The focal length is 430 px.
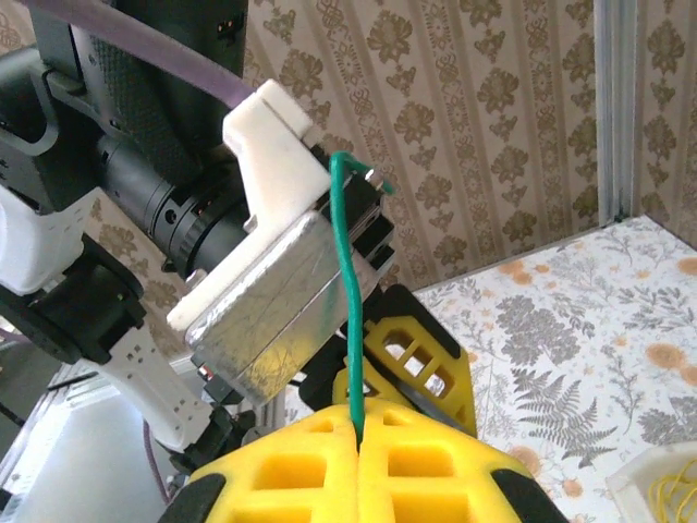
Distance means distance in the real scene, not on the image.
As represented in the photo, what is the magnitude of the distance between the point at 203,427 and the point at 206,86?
0.534m

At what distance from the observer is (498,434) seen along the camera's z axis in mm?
548

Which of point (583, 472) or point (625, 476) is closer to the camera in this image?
point (625, 476)

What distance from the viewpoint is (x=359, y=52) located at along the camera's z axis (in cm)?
63.1

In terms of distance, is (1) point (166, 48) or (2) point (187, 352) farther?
(2) point (187, 352)

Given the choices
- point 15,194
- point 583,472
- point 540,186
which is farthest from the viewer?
point 540,186

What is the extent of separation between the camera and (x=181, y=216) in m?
0.173

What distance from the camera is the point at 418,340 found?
0.528 feet

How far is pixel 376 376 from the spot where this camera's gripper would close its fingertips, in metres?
0.061

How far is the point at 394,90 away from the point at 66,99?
0.572 m

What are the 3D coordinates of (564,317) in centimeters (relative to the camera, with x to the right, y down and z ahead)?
(32.8, 8.7, 65.1)

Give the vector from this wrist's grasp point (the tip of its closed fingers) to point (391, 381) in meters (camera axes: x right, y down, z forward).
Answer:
(0.013, 0.009, 0.063)

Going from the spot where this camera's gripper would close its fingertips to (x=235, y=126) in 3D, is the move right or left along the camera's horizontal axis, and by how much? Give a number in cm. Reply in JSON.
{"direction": "left", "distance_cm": 2.8}

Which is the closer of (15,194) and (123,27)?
(123,27)

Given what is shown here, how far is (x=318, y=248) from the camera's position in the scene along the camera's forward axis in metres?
0.094

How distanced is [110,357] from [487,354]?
1.657ft

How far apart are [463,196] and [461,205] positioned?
0.018 meters

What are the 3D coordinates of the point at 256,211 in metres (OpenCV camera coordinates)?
(-0.022, -0.011, 0.097)

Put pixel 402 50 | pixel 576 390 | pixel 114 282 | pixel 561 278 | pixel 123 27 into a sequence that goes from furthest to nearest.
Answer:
pixel 561 278 → pixel 402 50 → pixel 576 390 → pixel 114 282 → pixel 123 27

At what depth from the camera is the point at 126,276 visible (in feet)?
1.377

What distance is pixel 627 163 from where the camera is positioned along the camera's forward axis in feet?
2.427

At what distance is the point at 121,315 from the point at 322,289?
38.8 centimetres

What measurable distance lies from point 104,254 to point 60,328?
78mm

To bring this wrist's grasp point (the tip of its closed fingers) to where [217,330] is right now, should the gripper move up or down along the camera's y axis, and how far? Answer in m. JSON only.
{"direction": "up", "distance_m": 0.021}

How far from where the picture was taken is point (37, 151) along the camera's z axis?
17.7 centimetres

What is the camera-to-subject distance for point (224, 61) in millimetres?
145

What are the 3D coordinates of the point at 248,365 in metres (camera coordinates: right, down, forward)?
(-0.022, 0.022, 0.091)
